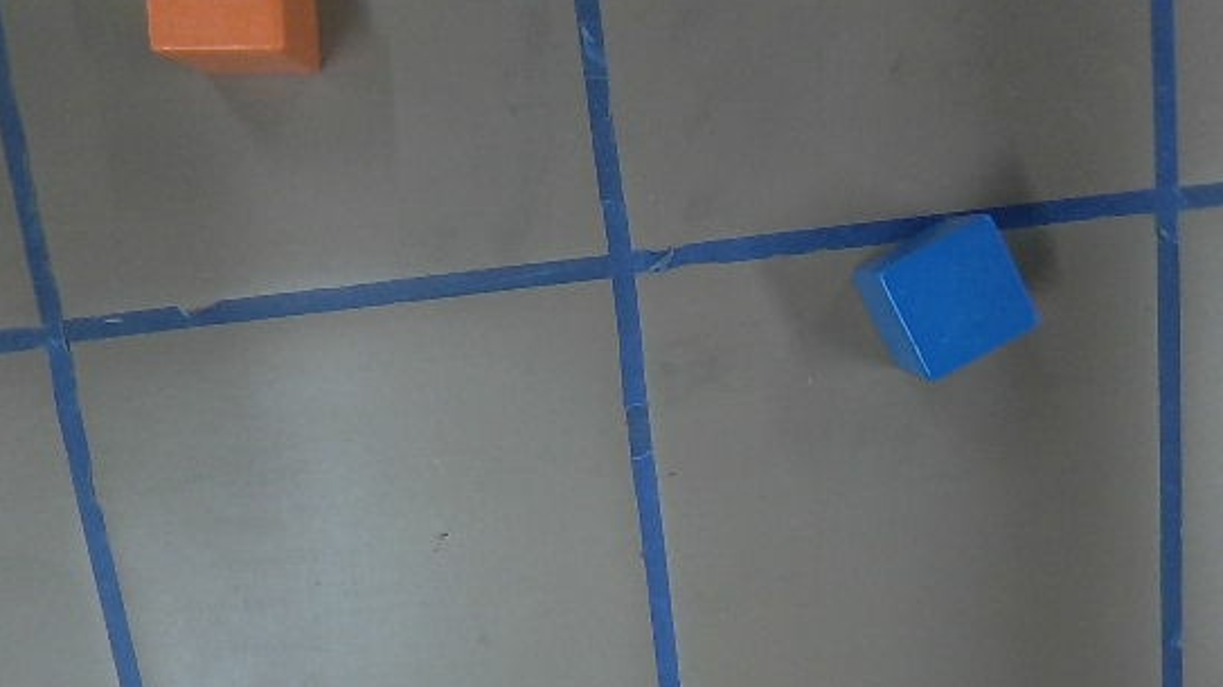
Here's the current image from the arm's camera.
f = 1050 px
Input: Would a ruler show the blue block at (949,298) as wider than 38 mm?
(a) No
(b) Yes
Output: b
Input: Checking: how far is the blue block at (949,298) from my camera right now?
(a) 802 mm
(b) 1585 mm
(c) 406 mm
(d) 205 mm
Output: c
